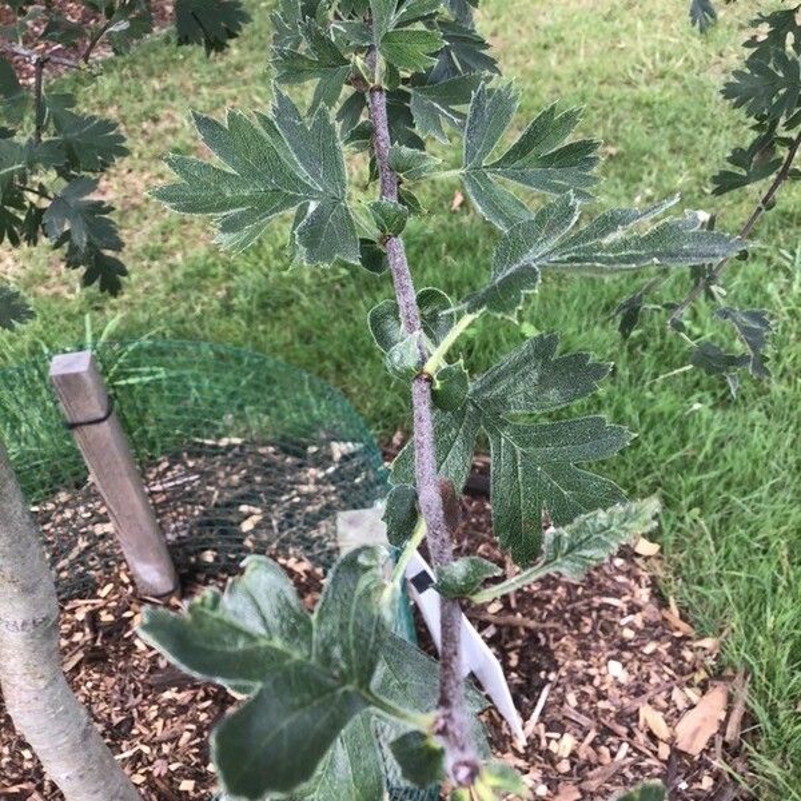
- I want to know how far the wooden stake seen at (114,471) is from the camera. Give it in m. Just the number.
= 1.767
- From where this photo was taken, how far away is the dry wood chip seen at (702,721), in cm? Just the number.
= 179.7
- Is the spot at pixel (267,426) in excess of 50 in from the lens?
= yes
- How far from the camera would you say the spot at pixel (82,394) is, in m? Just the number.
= 1.683
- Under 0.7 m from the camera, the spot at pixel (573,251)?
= no
